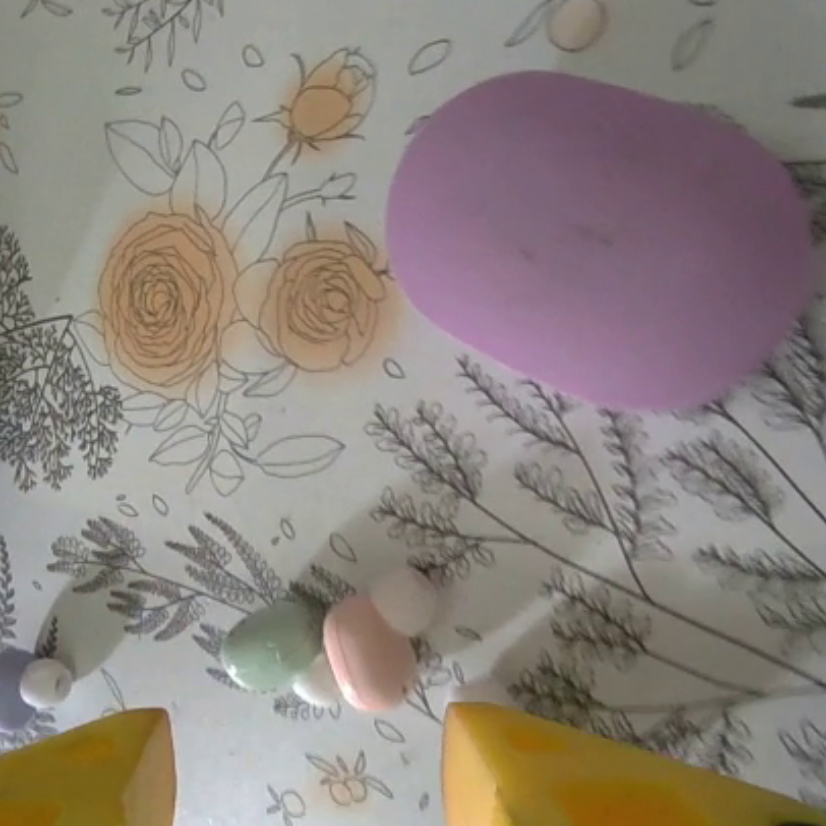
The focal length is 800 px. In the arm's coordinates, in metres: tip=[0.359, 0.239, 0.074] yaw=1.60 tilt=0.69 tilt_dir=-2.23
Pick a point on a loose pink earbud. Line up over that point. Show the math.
Loose pink earbud: pixel (369, 652)
Spot straight below the gripper: (482, 628)
Gap right in the picture ≈ -0.017 m
Gap up in the picture ≈ -0.004 m
Picture right, in the arm's axes = (cos(yaw), sin(yaw)) = (cos(1.60), sin(1.60)) = (-0.029, 1.000)
Picture up, in the arm's axes = (-sin(yaw), cos(yaw)) = (-1.000, -0.029)
Move = gap right · picture right + gap up · picture up = -0.017 · (-0.029, 1.000) + (-0.004) · (-1.000, -0.029) = (0.004, -0.017) m
New position = tip + move = (0.359, 0.239) + (0.004, -0.017) = (0.363, 0.222) m
Distance to move = √(0.004² + (-0.017)²) = 0.017 m
Lined up already (within 0.02 m)? 0.017 < 0.02, so yes
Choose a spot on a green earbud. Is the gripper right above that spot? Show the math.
Green earbud: pixel (265, 647)
Spot straight below the gripper: (482, 628)
Gap right in the picture ≈ -0.039 m
Gap up in the picture ≈ -0.006 m
Picture right, in the arm's axes = (cos(yaw), sin(yaw)) = (cos(1.60), sin(1.60)) = (-0.029, 1.000)
Picture up, in the arm's axes = (-sin(yaw), cos(yaw)) = (-1.000, -0.029)
Move = gap right · picture right + gap up · picture up = -0.039 · (-0.029, 1.000) + (-0.006) · (-1.000, -0.029) = (0.007, -0.039) m
New position = tip + move = (0.359, 0.239) + (0.007, -0.039) = (0.366, 0.200) m
Distance to move = √(0.007² + (-0.039)²) = 0.040 m
Lined up (within 0.02 m)? 0.040 ≥ 0.02, so no
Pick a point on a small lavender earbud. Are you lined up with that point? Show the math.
Small lavender earbud: pixel (15, 690)
Spot straight below the gripper: (482, 628)
Gap right in the picture ≈ -0.115 m
Gap up in the picture ≈ -0.027 m
Picture right, in the arm's axes = (cos(yaw), sin(yaw)) = (cos(1.60), sin(1.60)) = (-0.029, 1.000)
Picture up, in the arm's axes = (-sin(yaw), cos(yaw)) = (-1.000, -0.029)
Move = gap right · picture right + gap up · picture up = -0.115 · (-0.029, 1.000) + (-0.027) · (-1.000, -0.029) = (0.030, -0.114) m
New position = tip + move = (0.359, 0.239) + (0.030, -0.114) = (0.389, 0.125) m
Distance to move = √(0.030² + (-0.114)²) = 0.118 m
Lined up (within 0.02 m)? 0.118 ≥ 0.02, so no
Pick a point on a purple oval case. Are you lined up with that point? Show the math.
Purple oval case: pixel (599, 239)
Spot straight below the gripper: (482, 628)
Gap right in the picture ≈ 0.027 m
Gap up in the picture ≈ 0.062 m
Picture right, in the arm's axes = (cos(yaw), sin(yaw)) = (cos(1.60), sin(1.60)) = (-0.029, 1.000)
Picture up, in the arm's axes = (-sin(yaw), cos(yaw)) = (-1.000, -0.029)
Move = gap right · picture right + gap up · picture up = 0.027 · (-0.029, 1.000) + 0.062 · (-1.000, -0.029) = (-0.063, 0.025) m
New position = tip + move = (0.359, 0.239) + (-0.063, 0.025) = (0.296, 0.264) m
Distance to move = √((-0.063)² + 0.025²) = 0.068 m
Lined up (within 0.02 m)? 0.068 ≥ 0.02, so no
